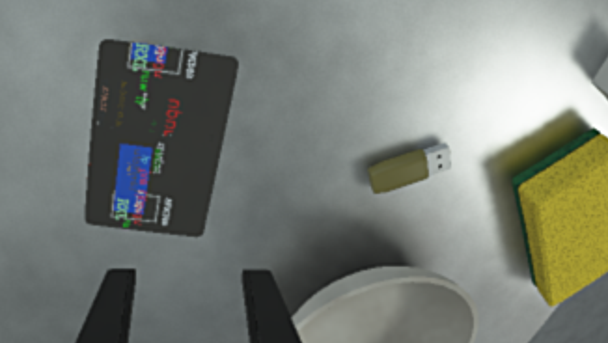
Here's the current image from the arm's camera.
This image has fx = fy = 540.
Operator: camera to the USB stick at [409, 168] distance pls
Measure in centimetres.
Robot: 23.5 centimetres or so.
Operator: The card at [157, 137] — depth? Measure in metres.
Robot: It's 0.209 metres away.
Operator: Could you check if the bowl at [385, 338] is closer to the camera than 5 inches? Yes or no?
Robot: no
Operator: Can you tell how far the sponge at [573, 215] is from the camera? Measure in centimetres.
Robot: It's 25.3 centimetres away.
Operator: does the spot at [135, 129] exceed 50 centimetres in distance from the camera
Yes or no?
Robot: no
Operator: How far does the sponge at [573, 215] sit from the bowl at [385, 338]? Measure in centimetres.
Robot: Roughly 12.4 centimetres in a straight line.
